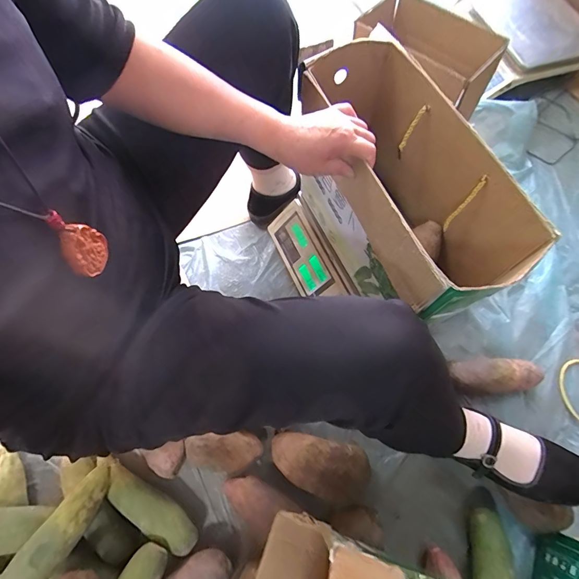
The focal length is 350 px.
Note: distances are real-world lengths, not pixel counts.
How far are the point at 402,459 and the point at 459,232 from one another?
408 mm

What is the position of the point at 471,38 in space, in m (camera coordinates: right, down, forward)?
(0.366, -0.504, 0.699)

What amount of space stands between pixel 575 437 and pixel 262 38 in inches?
31.91

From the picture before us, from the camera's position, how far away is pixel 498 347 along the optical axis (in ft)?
2.228

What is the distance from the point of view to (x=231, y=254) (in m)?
0.786

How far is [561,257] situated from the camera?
2.508 feet

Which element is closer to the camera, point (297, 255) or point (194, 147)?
point (194, 147)

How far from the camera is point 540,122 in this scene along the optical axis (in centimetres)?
96.0

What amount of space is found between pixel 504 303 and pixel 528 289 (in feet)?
0.242

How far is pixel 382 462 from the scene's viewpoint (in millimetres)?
617

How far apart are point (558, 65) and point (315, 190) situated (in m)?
0.704

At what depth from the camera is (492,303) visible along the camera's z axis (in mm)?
716

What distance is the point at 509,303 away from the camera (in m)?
0.717

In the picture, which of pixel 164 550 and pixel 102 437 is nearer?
pixel 102 437

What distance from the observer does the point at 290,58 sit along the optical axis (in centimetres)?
44.2

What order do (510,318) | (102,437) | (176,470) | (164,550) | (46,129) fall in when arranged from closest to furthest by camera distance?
(46,129)
(102,437)
(164,550)
(176,470)
(510,318)

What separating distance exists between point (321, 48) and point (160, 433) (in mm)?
537

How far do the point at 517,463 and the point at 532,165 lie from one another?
725mm

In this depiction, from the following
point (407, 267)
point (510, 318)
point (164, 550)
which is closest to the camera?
point (407, 267)

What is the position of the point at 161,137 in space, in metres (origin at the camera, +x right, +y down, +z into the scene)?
(-0.194, -0.229, 0.527)

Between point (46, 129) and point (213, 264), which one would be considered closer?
point (46, 129)

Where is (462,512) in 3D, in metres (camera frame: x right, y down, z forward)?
(0.292, 0.376, 0.588)

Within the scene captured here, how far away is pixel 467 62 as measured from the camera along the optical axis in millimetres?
729
